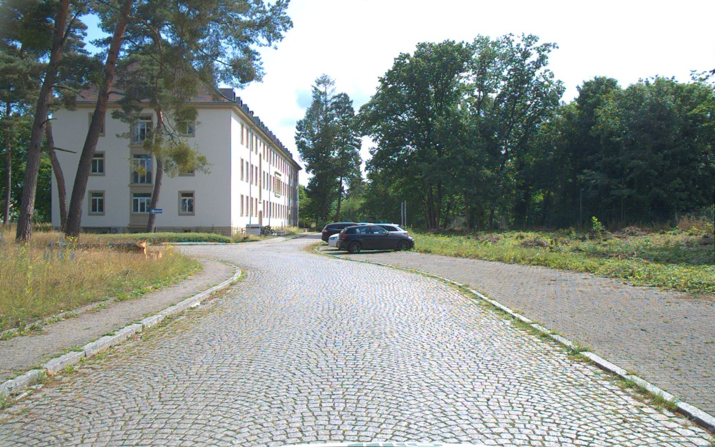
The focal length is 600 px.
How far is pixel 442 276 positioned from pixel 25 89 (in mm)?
34237

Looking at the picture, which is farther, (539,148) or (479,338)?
(539,148)

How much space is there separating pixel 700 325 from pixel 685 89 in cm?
6267

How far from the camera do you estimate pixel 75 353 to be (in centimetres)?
703

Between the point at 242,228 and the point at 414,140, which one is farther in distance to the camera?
the point at 414,140

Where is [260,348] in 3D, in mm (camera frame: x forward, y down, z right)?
(7366, 1505, -1261)

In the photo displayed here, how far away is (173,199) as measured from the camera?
56.5 meters

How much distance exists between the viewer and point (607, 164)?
68881 mm

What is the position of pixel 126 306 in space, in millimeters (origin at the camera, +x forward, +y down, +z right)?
(10981, 1506, -4320)

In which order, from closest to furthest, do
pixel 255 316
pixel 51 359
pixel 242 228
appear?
pixel 51 359, pixel 255 316, pixel 242 228

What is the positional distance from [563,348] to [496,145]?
2642 inches

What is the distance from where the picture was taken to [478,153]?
69221 millimetres

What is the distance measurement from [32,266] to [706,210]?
61329mm

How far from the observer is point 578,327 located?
927cm

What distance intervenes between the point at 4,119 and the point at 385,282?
217 ft

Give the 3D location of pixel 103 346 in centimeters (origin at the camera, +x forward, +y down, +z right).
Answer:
(766, 154, -331)

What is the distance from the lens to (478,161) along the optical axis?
7250 centimetres

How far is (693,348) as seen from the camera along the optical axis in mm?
7492

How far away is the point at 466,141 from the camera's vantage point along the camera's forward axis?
68.8 meters

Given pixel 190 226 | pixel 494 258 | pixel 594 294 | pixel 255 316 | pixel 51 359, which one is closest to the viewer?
pixel 51 359

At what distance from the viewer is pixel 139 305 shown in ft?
36.8

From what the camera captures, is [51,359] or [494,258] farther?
[494,258]

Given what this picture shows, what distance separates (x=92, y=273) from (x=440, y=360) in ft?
28.8
